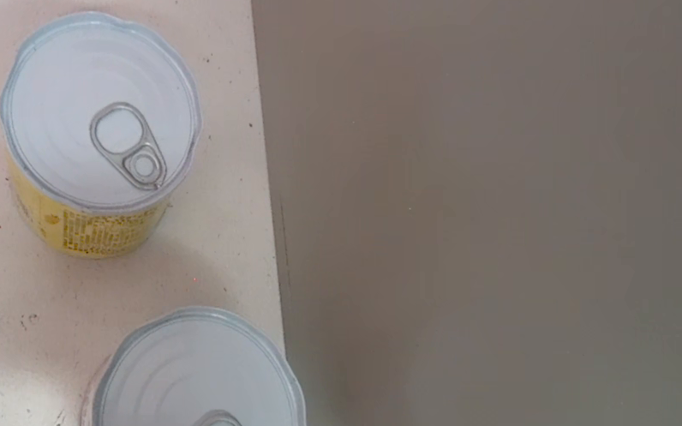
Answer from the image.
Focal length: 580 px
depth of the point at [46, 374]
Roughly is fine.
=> 8 in.
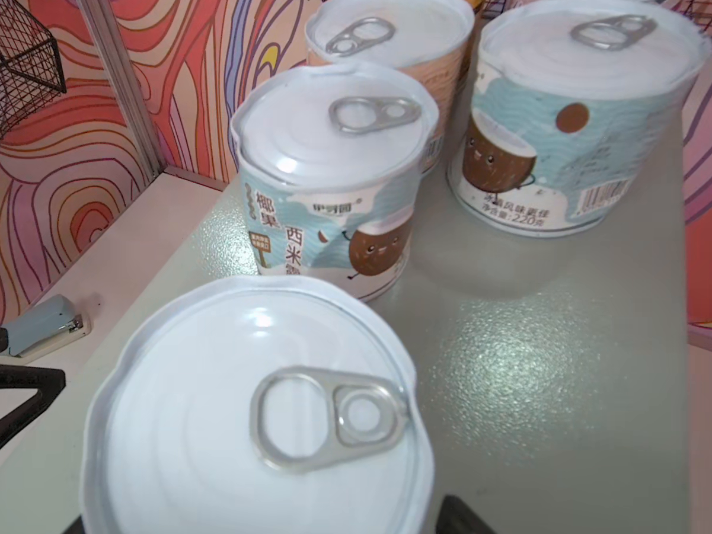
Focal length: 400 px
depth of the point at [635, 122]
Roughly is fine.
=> 7 in.
